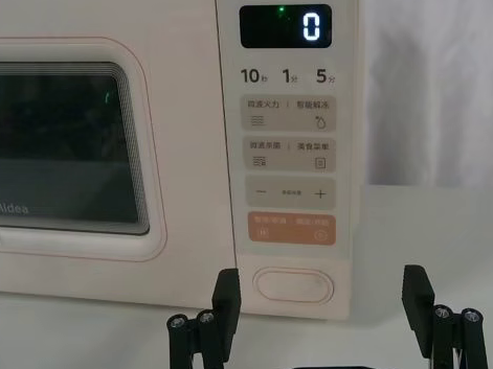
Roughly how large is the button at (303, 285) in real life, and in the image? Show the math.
True size ≈ 5.7 cm
Endpoints: (253, 283), (333, 287)
Size in pixels = √((333 - 253)² + (287 - 283)²) = 80 px
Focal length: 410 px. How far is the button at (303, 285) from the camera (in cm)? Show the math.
Depth = focal length × true size / size in pixels = 410 × 5.7 / 80 = 29.2 cm
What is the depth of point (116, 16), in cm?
24.7
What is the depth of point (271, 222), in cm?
27.9
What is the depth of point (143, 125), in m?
0.272
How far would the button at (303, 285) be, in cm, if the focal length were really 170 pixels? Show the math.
Depth = focal length × true size / size in pixels = 170 × 5.7 / 80 = 12.1 cm
